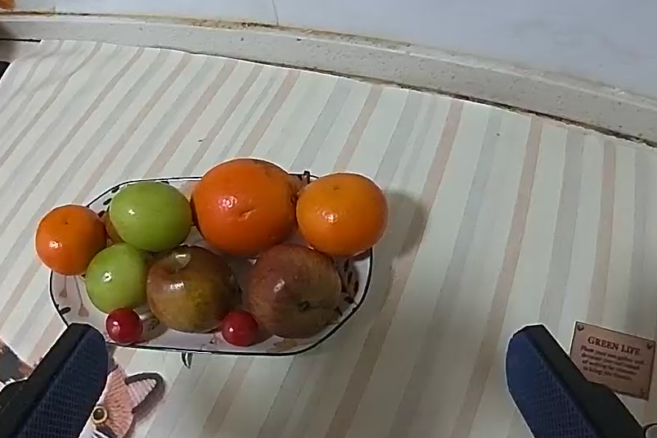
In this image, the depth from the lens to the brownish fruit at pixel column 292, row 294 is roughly 32.6cm.
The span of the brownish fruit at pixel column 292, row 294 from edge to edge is 6.3cm.
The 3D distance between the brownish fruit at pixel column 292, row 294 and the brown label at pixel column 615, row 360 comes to 25.2cm.
